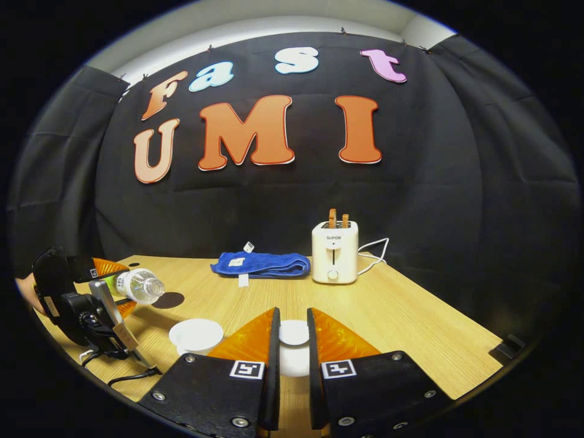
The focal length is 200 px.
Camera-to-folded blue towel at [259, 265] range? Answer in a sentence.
From the lens, the folded blue towel at [259, 265] is about 58cm away.
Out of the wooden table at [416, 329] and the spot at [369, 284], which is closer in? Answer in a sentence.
Measured from the camera, the closer of the wooden table at [416, 329] and the spot at [369, 284] is the wooden table at [416, 329].
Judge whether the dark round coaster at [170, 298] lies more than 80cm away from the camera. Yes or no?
no
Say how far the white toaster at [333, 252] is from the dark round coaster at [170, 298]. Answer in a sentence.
Measured in 3D, the distance from the white toaster at [333, 252] to the dark round coaster at [170, 298] is 44cm.
